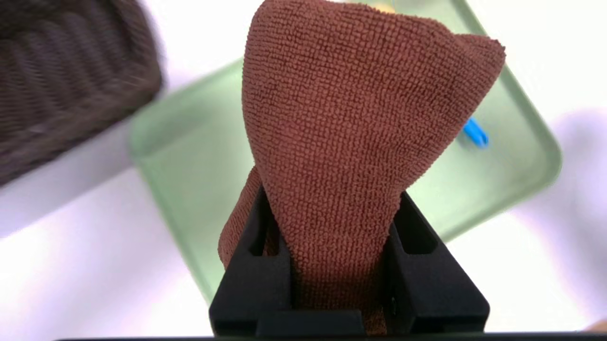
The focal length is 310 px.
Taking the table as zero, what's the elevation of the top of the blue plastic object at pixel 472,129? Its top is 0.024 m up.
